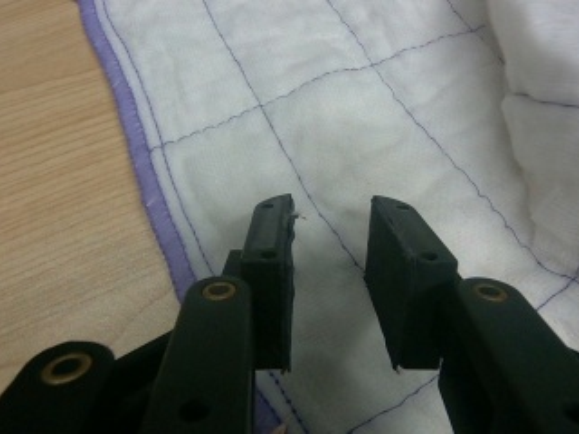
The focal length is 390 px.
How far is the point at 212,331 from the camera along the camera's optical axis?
0.199 feet

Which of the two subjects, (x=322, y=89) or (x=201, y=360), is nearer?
(x=201, y=360)

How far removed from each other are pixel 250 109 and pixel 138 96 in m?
0.040

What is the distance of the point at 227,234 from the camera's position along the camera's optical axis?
0.116 m

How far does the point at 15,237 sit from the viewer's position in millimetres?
117

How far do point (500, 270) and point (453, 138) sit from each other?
4.6 centimetres

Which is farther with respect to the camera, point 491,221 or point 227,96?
point 227,96

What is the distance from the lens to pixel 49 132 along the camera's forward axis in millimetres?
132

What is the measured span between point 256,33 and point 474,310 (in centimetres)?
13.0

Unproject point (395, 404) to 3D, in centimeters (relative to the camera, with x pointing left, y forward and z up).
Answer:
(-2.6, 9.7, -4.7)

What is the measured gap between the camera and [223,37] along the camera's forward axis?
150 millimetres

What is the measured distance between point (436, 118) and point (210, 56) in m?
0.084

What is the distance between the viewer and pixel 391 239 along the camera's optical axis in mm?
81

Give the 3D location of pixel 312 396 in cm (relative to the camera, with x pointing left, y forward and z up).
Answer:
(-0.6, 9.8, -4.5)

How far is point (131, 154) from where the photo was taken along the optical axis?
12.8 centimetres

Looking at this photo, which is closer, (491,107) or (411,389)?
(411,389)

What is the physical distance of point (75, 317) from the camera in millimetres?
107
